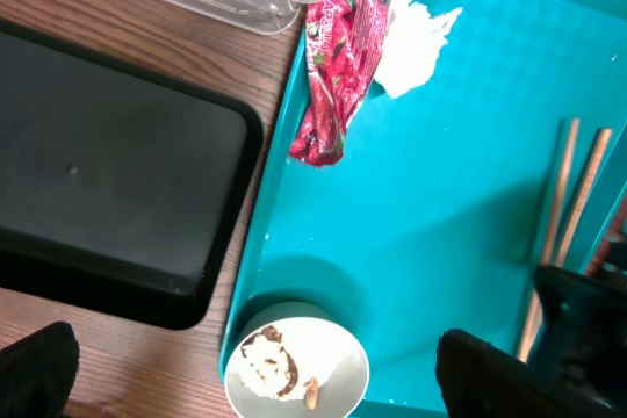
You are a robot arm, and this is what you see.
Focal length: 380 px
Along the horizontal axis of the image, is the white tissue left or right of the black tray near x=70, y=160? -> right
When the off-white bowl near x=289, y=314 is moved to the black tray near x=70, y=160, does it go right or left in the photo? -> left
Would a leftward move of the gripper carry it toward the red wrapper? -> no
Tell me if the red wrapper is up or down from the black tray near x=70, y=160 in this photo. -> up
